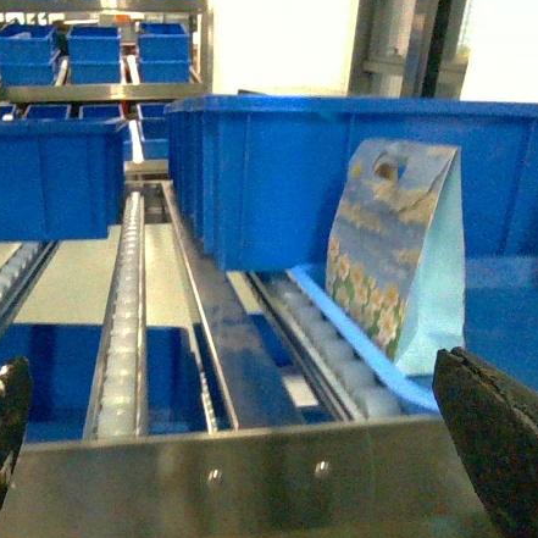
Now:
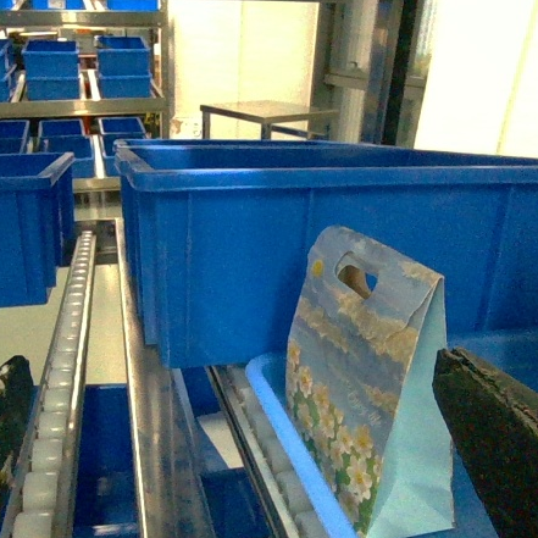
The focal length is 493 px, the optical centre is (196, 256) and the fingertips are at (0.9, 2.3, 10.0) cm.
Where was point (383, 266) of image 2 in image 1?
[412, 154]
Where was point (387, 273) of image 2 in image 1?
[414, 159]
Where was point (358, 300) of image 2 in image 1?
[390, 185]
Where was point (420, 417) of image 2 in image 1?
[438, 270]
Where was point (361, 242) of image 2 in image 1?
[395, 143]
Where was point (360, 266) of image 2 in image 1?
[393, 161]
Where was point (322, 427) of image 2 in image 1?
[357, 298]
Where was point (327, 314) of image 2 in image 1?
[364, 205]
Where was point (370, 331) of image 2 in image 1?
[399, 204]
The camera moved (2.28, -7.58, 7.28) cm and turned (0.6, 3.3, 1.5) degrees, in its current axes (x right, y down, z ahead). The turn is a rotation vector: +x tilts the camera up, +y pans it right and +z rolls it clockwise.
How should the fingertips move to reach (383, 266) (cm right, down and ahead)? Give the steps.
Match in image 1: (412, 154)
Lens distortion: small
Without the rotation = (412, 154) rotated by (-0.6, -3.3, -1.5) degrees = (376, 157)
Disparity in y = 157 - 266 = -109 px
Pixels from centre = 157 - 256 = -99 px
Depth = (focal length × move down - pixels from centre × move ahead) / disparity = (493 × (-7.58) - (-99) × 7.28) / (-109) = (-3736.94 - (-720.72)) / (-109) = -3016.22 / (-109) = 27.7 cm
Right of the camera = (x - centre x) × depth / focal length = (383 - 196) × 27.7 / 493 = 10.5 cm
Down from the camera = (y - centre y) × depth / focal length = (266 - 256) × 27.7 / 493 = 0.6 cm
Offset = (right, down, depth) - fingertips = (10.5, 0.6, 27.7) - (0.9, 2.3, 10.0) = (9.6, -1.7, 17.7) cm
Between the fingers? no
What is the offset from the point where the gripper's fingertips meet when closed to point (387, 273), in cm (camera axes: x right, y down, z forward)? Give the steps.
Match in image 1: (414, 159)
Lens distortion: small
Without the rotation = (414, 159) rotated by (-0.6, -3.3, -1.5) degrees = (378, 161)
Disparity in y = 161 - 273 = -112 px
Pixels from centre = 161 - 256 = -95 px
Depth = (focal length × move down - pixels from centre × move ahead) / disparity = (493 × (-7.58) - (-95) × 7.28) / (-112) = (-3736.94 - (-691.6)) / (-112) = -3045.34 / (-112) = 27.2 cm
Right of the camera = (x - centre x) × depth / focal length = (387 - 196) × 27.2 / 493 = 10.5 cm
Down from the camera = (y - centre y) × depth / focal length = (273 - 256) × 27.2 / 493 = 0.9 cm
Offset = (right, down, depth) - fingertips = (10.5, 0.9, 27.2) - (0.9, 2.3, 10.0) = (9.6, -1.4, 17.2) cm
Between the fingers? no
